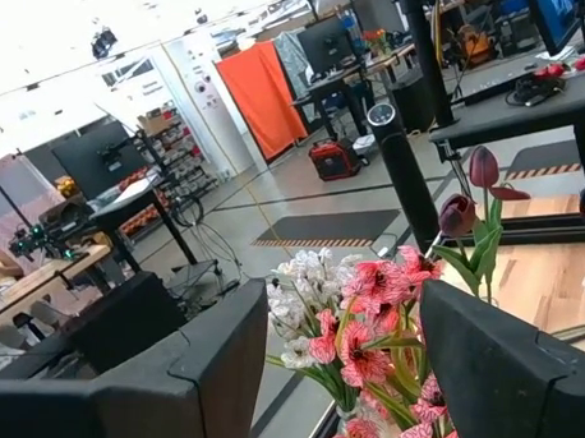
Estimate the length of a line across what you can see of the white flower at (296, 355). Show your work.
Physical size ≈ 3.2 cm
Opposite edges: (291, 340), (301, 369)
Size in pixels = √((301 − 291)² + (369 − 340)²) = 31 px
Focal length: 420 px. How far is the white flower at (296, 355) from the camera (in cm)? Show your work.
Depth = focal length × physical size / size in pixels = 420 × 3.2 / 31 = 43.4 cm
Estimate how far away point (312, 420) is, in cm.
178.9
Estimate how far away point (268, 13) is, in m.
5.584
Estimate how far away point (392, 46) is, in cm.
457.4
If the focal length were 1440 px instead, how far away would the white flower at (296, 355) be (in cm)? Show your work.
Depth = focal length × physical size / size in pixels = 1440 × 3.2 / 31 = 148.6 cm
